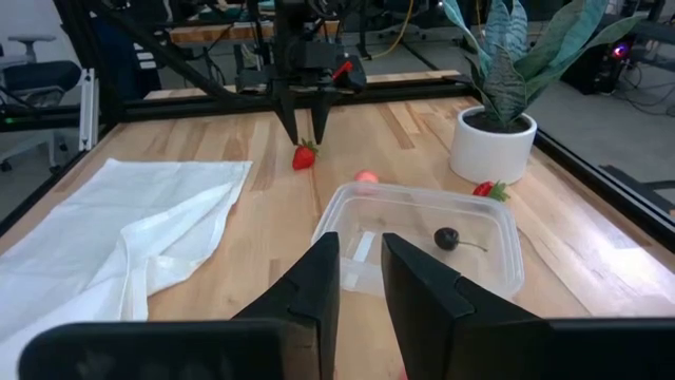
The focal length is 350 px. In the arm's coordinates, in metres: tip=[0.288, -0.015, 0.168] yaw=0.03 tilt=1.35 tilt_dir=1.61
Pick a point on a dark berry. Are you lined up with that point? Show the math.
Dark berry: pixel (446, 236)
Where the gripper would land if lowered straight down: below the image
Error right in the image ~ 0.094 m
Error up in the image ~ 0.183 m
Image right, in the arm's axes = (cos(yaw), sin(yaw)) = (cos(0.03), sin(0.03)) = (1.000, 0.030)
Image up, in the arm's axes = (-sin(yaw), cos(yaw)) = (-0.030, 1.000)
Move = error right * image right + error up * image up = 0.094 * (1.000, 0.030) + 0.183 * (-0.030, 1.000) = (0.089, 0.186) m
Goal = tip + move = (0.288, -0.015) + (0.089, 0.186) = (0.377, 0.171) m
Length of the move = sqrt(0.089**2 + 0.186**2) = 0.206 m
Lined up (within 0.02 m)? 0.206 >= 0.02, so no
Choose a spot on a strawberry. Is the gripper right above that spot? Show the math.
Strawberry: pixel (306, 151)
Where the gripper would land if lowered straight down: below the image
Error right in the image ~ -0.060 m
Error up in the image ~ 0.363 m
Image right, in the arm's axes = (cos(yaw), sin(yaw)) = (cos(0.03), sin(0.03)) = (1.000, 0.030)
Image up, in the arm's axes = (-sin(yaw), cos(yaw)) = (-0.030, 1.000)
Move = error right * image right + error up * image up = -0.060 * (1.000, 0.030) + 0.363 * (-0.030, 1.000) = (-0.071, 0.361) m
Goal = tip + move = (0.288, -0.015) + (-0.071, 0.361) = (0.217, 0.346) m
Length of the move = sqrt((-0.071)**2 + 0.361**2) = 0.368 m
Lined up (within 0.02 m)? 0.368 >= 0.02, so no
